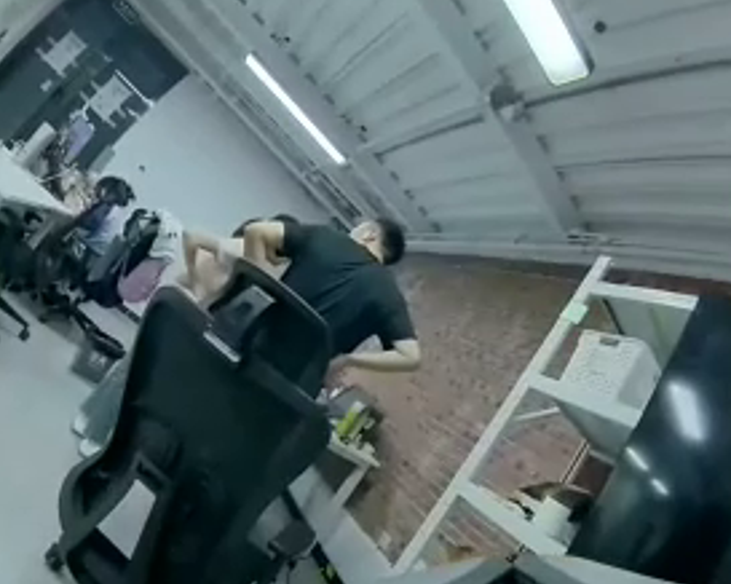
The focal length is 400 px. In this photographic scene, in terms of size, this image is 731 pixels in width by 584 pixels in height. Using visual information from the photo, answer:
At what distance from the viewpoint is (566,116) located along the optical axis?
2.105 meters

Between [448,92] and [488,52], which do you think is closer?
[488,52]

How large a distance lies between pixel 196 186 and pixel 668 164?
4730 mm

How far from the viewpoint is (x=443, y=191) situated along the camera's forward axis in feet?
12.584

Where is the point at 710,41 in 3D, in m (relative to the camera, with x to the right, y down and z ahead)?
(1.256, -1.114, 1.151)

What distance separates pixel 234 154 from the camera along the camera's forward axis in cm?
509.7

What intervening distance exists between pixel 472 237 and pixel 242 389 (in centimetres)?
315.7

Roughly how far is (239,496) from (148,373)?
34.1cm

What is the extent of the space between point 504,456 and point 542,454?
0.218 meters

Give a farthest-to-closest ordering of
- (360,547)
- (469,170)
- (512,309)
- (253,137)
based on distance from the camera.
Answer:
(253,137) → (469,170) → (512,309) → (360,547)

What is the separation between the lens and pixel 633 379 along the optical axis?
97.4cm

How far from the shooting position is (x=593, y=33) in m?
1.569

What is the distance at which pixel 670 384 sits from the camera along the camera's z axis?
0.629m

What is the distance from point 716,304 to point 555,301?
1754mm

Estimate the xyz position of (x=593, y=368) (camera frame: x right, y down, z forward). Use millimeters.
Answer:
(685, 221, 1081)

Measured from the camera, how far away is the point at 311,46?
350.1cm

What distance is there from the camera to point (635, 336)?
51.14 inches

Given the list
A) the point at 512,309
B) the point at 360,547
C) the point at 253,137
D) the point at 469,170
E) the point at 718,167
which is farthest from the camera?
the point at 253,137

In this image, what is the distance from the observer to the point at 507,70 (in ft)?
7.232

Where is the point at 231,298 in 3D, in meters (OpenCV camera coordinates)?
(-0.278, 0.010, 0.880)

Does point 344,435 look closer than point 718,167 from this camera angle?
No

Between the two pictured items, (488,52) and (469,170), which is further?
(469,170)

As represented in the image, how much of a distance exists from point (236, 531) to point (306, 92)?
3.958m
